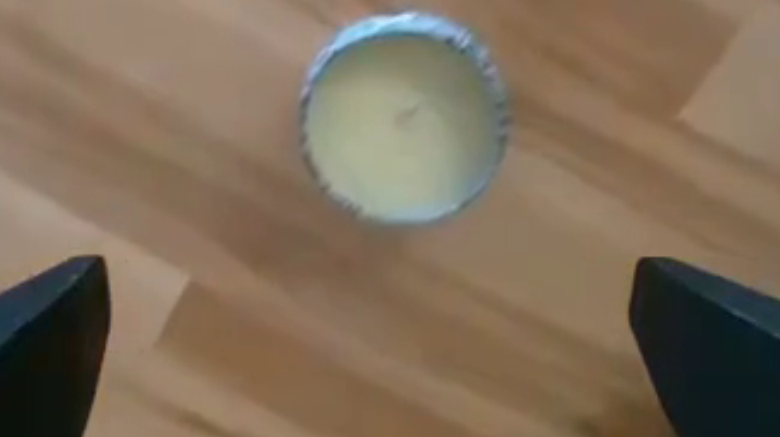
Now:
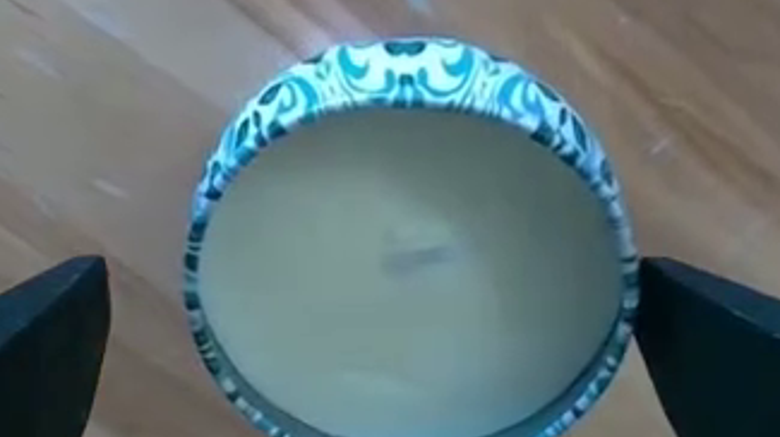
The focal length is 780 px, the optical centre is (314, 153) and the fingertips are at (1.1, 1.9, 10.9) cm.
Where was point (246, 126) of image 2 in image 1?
[319, 52]
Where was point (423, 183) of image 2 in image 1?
[403, 70]
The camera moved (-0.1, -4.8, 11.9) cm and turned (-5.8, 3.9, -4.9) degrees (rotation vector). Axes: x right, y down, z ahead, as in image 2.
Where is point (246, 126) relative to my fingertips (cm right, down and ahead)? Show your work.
Match in image 1: (319, 52)
Lens distortion: small
With the camera's turn undone = (319, 52) rotated by (5.8, -3.9, 4.9) degrees = (278, -31)
Disparity in y = -31 - 126 = -157 px
Pixels from centre = -31 - 153 = -184 px
Depth = (focal length × move down - pixels from centre × move ahead) / disparity = (780 × (-4.8) - (-184) × 11.9) / (-157) = (-3744 - (-2189.6)) / (-157) = -1554.4 / (-157) = 9.9 cm
Right of the camera = (x - centre x) × depth / focal length = (246 - 314) × 9.9 / 780 = -0.9 cm
Down from the camera = (y - centre y) × depth / focal length = (126 - 153) × 9.9 / 780 = -0.3 cm
Offset = (right, down, depth) - fingertips = (-0.9, -0.3, 9.9) - (1.1, 1.9, 10.9) = (-2.0, -2.2, -1.0) cm
Between the fingers? no
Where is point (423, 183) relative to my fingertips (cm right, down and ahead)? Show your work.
Match in image 1: (403, 70)
Lens distortion: small
With the camera's turn undone = (403, 70) rotated by (5.8, -3.9, 4.9) degrees = (361, -4)
Disparity in y = -4 - 183 = -187 px
Pixels from centre = -4 - 153 = -157 px
Depth = (focal length × move down - pixels from centre × move ahead) / disparity = (780 × (-4.8) - (-157) × 11.9) / (-187) = (-3744 - (-1868.3)) / (-187) = -1875.7 / (-187) = 10.0 cm
Right of the camera = (x - centre x) × depth / focal length = (423 - 314) × 10.0 / 780 = 1.4 cm
Down from the camera = (y - centre y) × depth / focal length = (183 - 153) × 10.0 / 780 = 0.4 cm
Offset = (right, down, depth) - fingertips = (1.4, 0.4, 10.0) - (1.1, 1.9, 10.9) = (0.3, -1.5, -0.9) cm
Between the fingers? maybe
